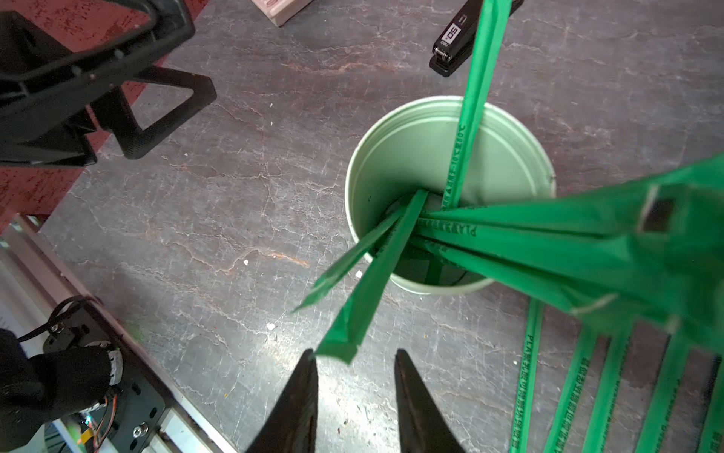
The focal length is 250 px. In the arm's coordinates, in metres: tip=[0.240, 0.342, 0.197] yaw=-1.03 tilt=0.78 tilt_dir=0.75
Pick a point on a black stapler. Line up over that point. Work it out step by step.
Black stapler: pixel (453, 44)
Where the gripper would land: (394, 327)
Offset right in the image ≈ 0.083 m
Offset up in the image ≈ 0.292 m
Image right, in the arm's axes = (cos(yaw), sin(yaw)) = (cos(-1.03), sin(-1.03)) = (0.515, -0.857)
Image up, in the arm's axes = (-sin(yaw), cos(yaw)) = (0.857, 0.515)
Move = offset right × image right + offset up × image up = 0.083 × (0.515, -0.857) + 0.292 × (0.857, 0.515) = (0.293, 0.079) m
Goal = tip + move = (0.240, 0.342) + (0.293, 0.079) = (0.533, 0.421) m
Length of the move = √(0.293² + 0.079²) = 0.303 m
Lined up to begin with (within 0.02 m)? 0.303 ≥ 0.02, so no
